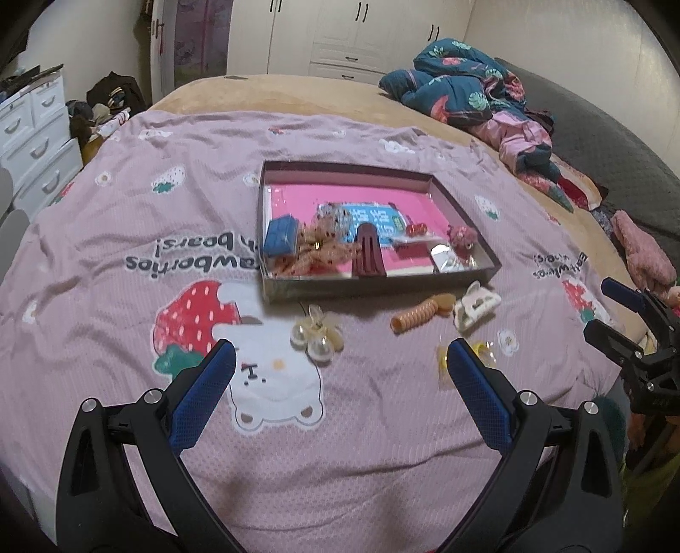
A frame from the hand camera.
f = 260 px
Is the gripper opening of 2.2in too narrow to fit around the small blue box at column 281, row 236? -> No.
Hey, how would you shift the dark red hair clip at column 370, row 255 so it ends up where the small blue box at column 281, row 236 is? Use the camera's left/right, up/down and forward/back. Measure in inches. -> Left: 4in, up: 1in, back: 1in.
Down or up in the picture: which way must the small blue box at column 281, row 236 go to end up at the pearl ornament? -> Down.
